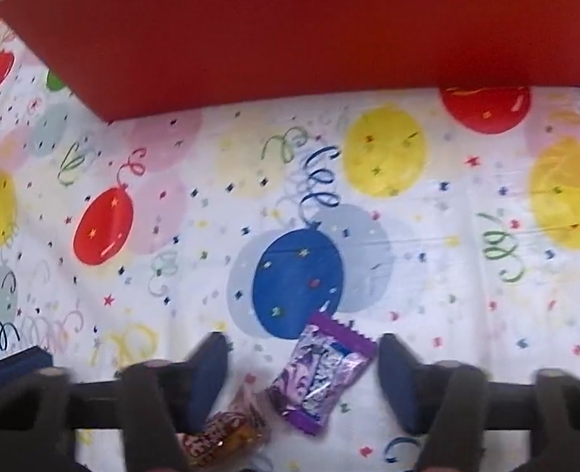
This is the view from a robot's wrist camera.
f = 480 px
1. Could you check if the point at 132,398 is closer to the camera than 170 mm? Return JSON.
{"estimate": true}
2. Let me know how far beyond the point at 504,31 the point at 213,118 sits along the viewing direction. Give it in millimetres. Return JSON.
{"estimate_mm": 75}
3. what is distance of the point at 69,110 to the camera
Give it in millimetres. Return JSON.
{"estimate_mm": 277}
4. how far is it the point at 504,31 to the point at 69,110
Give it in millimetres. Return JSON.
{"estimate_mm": 254}
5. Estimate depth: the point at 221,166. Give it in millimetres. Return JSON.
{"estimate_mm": 222}
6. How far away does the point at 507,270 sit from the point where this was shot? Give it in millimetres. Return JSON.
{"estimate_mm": 167}
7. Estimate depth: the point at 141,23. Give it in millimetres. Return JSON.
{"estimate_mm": 178}
